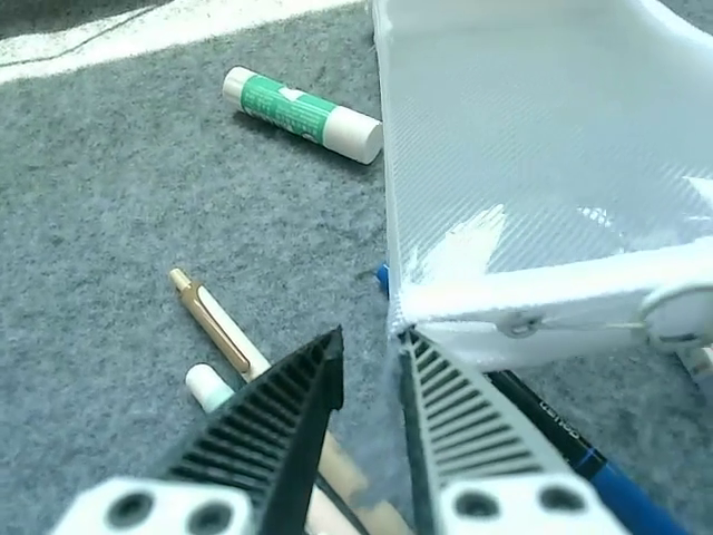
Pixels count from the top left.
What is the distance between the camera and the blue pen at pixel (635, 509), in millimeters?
Roughly 149 mm.

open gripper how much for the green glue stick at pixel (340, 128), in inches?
Roughly 0.7 in.

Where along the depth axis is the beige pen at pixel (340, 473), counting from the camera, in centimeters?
Roughly 16.6 cm.

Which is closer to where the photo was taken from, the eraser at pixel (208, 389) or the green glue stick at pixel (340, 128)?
The eraser.

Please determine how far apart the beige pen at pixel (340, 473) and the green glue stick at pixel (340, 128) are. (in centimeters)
Roughly 13.9 cm.

